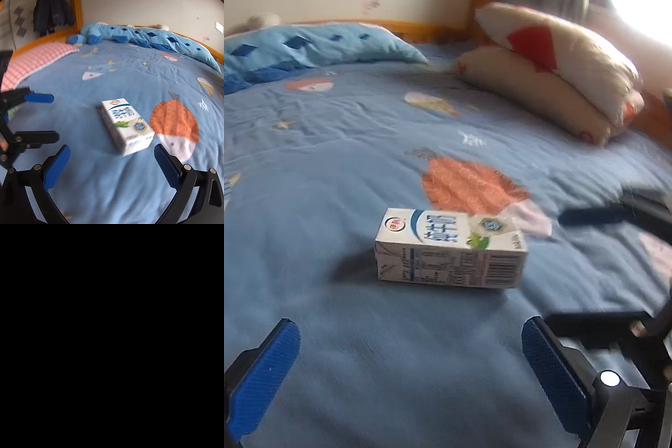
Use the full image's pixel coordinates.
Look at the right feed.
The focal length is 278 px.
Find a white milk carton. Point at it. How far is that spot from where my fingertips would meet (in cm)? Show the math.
Where the fingertips would meet: pixel (410, 315), depth ≈ 13.1 cm
White milk carton: pixel (450, 254), depth ≈ 19.1 cm
Ahead = object depth − fingertip depth = 19.1 − 13.1 = 6.0 cm
Right of the fingertips ≈ 2.8 cm
Down from the fingertips ≈ -2.7 cm
Total distance = √(ahead² + right² + down²) = √(6.0² + 2.8² + (-2.7)²) = 7.2 cm
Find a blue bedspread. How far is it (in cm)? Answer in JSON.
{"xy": [275, 222], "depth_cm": 24.5}
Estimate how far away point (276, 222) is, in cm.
24.5
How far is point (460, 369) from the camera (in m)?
0.166
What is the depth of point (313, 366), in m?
0.155
